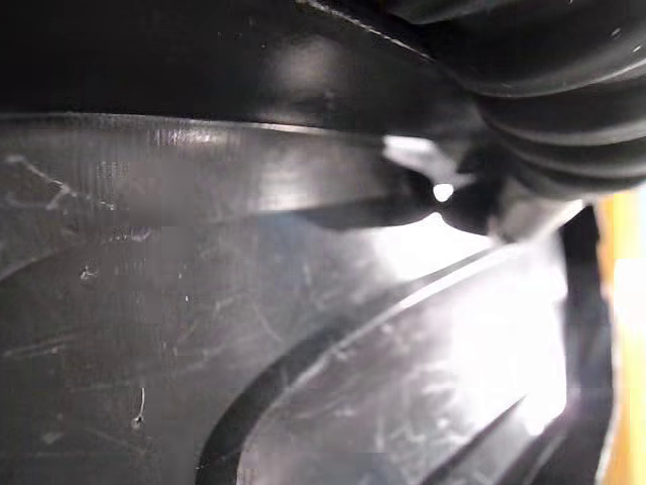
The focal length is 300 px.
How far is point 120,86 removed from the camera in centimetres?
5.8

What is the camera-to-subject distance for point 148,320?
0.225 feet

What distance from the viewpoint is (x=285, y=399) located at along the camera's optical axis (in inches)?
3.30

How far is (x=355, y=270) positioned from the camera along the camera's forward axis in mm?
98

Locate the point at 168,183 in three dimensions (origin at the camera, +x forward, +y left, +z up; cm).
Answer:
(7.0, 3.8, 1.6)

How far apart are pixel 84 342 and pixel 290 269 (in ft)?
0.156

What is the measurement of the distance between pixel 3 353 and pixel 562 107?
11.4 centimetres

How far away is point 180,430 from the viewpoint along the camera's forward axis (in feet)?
0.231

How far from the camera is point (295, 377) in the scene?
86 millimetres

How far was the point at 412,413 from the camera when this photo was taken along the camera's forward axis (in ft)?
0.346

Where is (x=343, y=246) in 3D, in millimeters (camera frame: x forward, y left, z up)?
(97, -4, 2)

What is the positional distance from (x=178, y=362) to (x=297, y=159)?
6.1 cm

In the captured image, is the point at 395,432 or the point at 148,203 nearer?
the point at 148,203

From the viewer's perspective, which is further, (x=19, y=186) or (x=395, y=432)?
(x=395, y=432)

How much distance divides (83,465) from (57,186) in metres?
0.056

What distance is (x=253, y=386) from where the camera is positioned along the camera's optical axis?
0.080m

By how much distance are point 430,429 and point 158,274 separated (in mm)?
103

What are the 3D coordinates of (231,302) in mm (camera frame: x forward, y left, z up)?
(79, 26, -13)

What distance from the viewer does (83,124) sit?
6.2 cm

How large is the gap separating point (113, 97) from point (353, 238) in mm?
69

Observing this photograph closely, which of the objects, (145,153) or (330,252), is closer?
(145,153)
